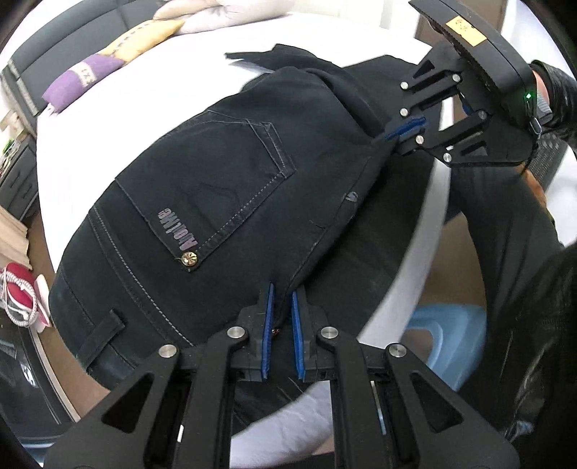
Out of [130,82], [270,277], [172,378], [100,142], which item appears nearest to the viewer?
[172,378]

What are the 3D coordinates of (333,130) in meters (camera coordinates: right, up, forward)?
(0.044, 0.090, 0.176)

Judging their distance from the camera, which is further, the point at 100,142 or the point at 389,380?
the point at 100,142

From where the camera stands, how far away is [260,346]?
0.240ft

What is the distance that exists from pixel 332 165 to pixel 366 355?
137 millimetres

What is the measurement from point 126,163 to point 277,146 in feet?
0.73

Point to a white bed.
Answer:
(144, 90)

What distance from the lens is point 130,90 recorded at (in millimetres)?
395

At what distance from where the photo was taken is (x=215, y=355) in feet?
0.21

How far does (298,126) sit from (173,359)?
184 millimetres

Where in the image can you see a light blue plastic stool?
(451,336)

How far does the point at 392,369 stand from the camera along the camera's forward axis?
5.6 cm

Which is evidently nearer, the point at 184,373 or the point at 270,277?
the point at 184,373

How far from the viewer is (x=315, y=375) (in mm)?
64

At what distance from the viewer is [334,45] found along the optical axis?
1.498ft

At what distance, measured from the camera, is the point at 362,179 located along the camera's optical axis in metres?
0.16

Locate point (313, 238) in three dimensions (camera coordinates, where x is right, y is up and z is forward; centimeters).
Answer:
(1.9, -0.2, 13.6)

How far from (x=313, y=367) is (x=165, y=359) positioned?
5.0 centimetres

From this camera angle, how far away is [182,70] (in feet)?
1.34
